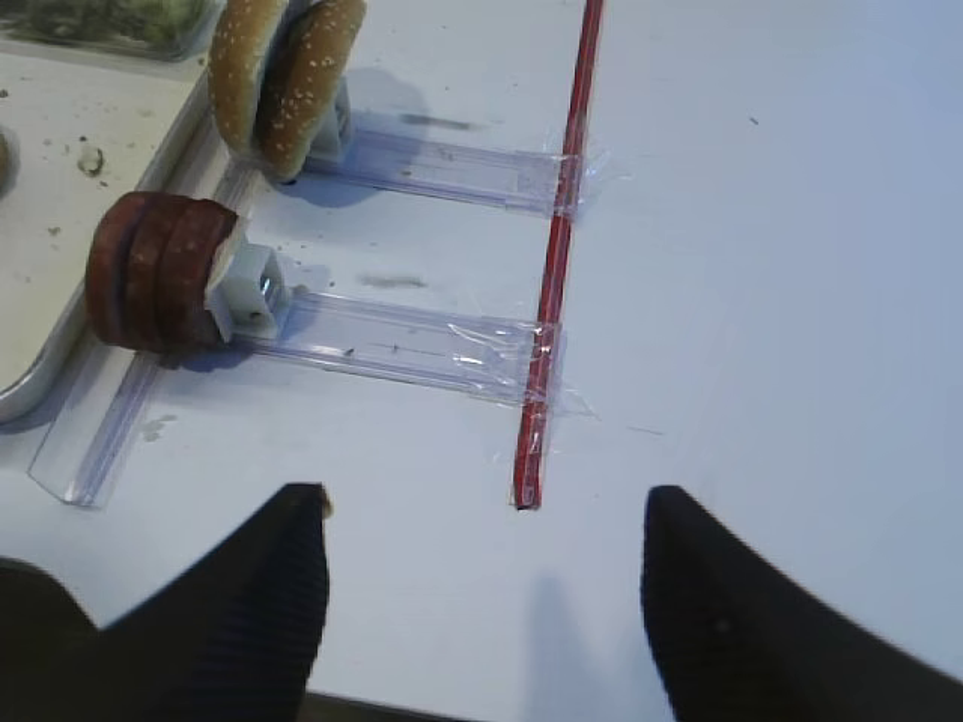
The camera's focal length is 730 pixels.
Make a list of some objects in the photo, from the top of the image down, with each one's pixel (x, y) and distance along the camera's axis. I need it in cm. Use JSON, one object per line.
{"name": "brown sliced bread roll", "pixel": [247, 33], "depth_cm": 29.3}
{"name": "brown sliced bread roll", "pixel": [304, 72], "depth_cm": 30.7}
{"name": "white tray", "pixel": [85, 131], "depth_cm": 38.3}
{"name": "white plastic block", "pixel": [333, 140], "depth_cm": 36.4}
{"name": "clear plastic strip", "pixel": [513, 181], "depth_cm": 38.4}
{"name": "brown sliced bread roll", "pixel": [113, 238], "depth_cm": 27.1}
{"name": "brown sliced bread roll", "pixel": [151, 238], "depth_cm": 27.4}
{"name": "brown sliced bread roll", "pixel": [188, 257], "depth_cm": 27.6}
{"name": "white plastic block", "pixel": [247, 294], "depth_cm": 29.1}
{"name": "clear plastic strip", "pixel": [488, 358], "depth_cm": 32.6}
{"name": "red strip", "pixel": [527, 482], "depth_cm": 29.6}

